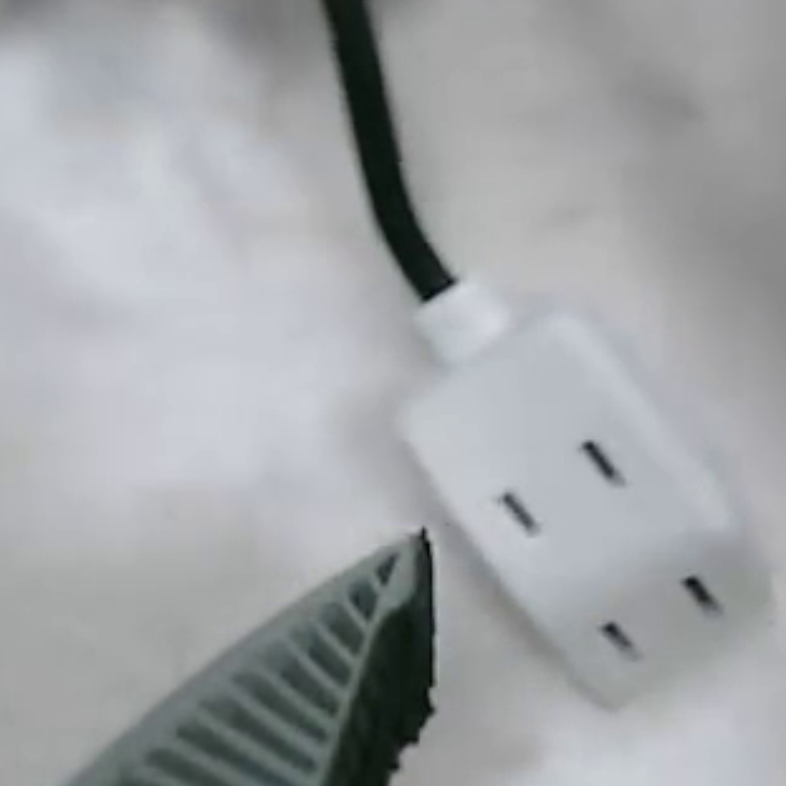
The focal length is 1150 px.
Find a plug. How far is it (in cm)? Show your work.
Location: (597, 516)
Edges: (441, 297), (700, 655)
Apparent span = sqrt((700 - 441)**2 + (655 - 297)**2) = 442 px
Actual span ~ 5.9 cm
Depth = focal length * actual span / apparent span = 1150 * 5.9 / 442 = 15.4 cm
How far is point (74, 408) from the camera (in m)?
0.15
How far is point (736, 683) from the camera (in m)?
0.16
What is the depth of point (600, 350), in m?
0.14
